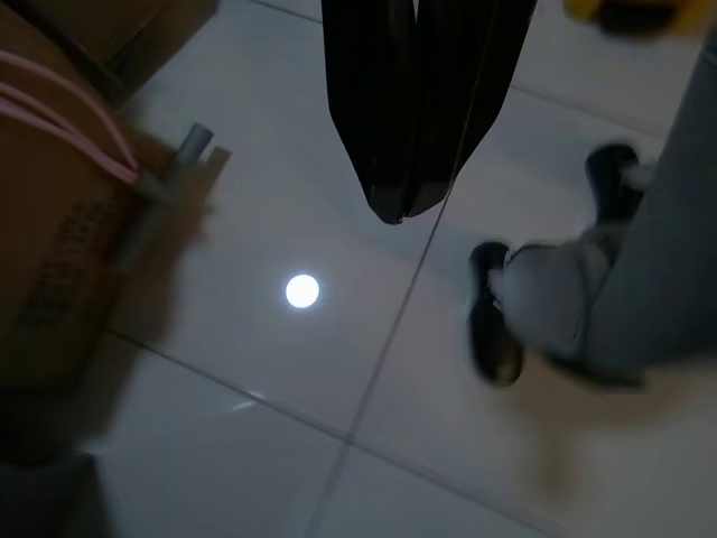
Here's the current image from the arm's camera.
Operator: camera to the point at x=447, y=219 distance pls
Use metres.
Robot: 0.644 meters
Operator: Give the 3D distance separating the point at x=54, y=116 and the point at x=435, y=232. Use metres.
Robot: 0.466 meters
Operator: Distance of the point at x=208, y=362 from the lens in metres?
Robot: 0.647 meters
Operator: whats closer to the camera the point at x=54, y=116 or the point at x=435, y=232
Robot: The point at x=54, y=116
Operator: What is the direct line distance between the point at x=208, y=362 and the point at x=464, y=519 in metres?
Robot: 0.417 meters
Operator: How far is the point at x=196, y=126 from me, looking through this camera in metres?
Robot: 0.610 meters
Operator: How far off is the point at x=288, y=391 from whoever took this picture in metres?
Robot: 0.627 meters
